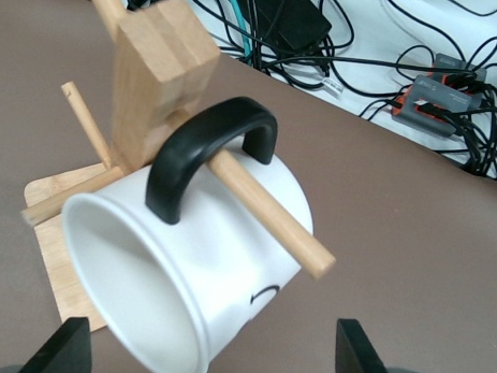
- Splitting the image down the middle, would the left piece hold more or less of the cup than the right piece? Return JSON.
- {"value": "more"}
- Suppose a cable pulls the cup and the black handle toward the lens at the same speed. Does the cup arrive first? Return JSON.
- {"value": "no"}
- In a top-to-bottom list of what's in the photo, would the cup be placed after the black handle? Return JSON.
- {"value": "yes"}
- Which side of the cup do I nudge, left or right, so it ends up farther from the middle of the image? Return JSON.
- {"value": "right"}
